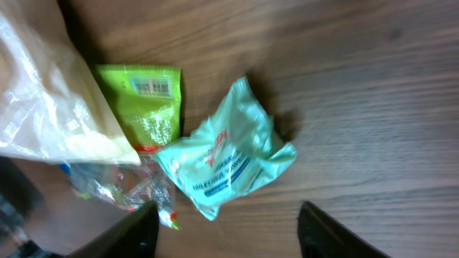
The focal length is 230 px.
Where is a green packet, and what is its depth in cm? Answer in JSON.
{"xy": [139, 87], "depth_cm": 19.4}
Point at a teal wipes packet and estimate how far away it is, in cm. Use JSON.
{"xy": [220, 162], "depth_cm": 16.1}
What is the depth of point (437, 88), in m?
0.129
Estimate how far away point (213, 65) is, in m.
0.174
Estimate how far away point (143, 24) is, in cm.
17.8
